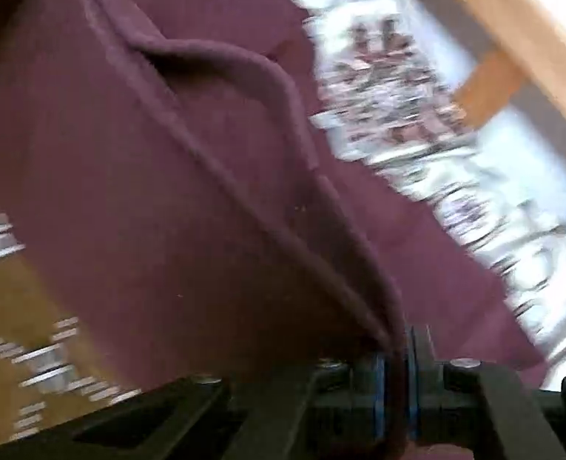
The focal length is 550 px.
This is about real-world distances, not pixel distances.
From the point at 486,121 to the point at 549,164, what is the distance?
87 millimetres

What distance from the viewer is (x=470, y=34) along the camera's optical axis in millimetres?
523

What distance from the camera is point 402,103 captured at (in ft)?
1.688

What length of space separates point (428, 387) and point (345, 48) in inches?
18.49

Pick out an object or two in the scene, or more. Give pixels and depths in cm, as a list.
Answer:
- patterned bedding (428, 111): 51.2 cm

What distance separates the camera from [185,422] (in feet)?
0.253

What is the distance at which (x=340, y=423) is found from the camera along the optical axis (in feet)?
0.300

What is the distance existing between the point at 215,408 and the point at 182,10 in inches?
16.88

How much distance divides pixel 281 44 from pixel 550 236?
1.002ft

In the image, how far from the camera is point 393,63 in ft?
1.727

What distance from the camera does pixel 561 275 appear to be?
457 mm

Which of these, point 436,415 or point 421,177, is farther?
point 421,177

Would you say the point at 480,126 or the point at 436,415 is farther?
the point at 480,126

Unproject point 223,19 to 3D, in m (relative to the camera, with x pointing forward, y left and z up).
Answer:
(0.451, 0.056, 0.177)

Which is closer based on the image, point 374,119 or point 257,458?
point 257,458

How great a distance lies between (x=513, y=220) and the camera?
48.7cm

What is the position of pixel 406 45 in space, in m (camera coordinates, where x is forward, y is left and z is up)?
(0.535, -0.122, 0.189)

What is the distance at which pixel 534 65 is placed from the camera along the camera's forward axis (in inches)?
18.04
